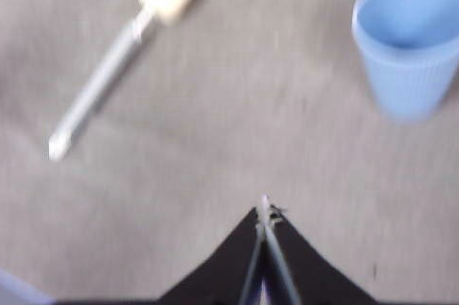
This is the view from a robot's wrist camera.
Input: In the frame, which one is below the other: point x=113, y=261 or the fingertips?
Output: In the frame, point x=113, y=261 is below the fingertips.
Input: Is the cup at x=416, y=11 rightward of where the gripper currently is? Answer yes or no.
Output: Yes.
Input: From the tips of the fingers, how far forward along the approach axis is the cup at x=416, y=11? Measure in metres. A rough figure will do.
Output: About 0.24 metres.
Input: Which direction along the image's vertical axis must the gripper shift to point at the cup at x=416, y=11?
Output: In the picture, up.
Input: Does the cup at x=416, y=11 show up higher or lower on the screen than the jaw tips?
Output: The cup at x=416, y=11 is higher in the photo.
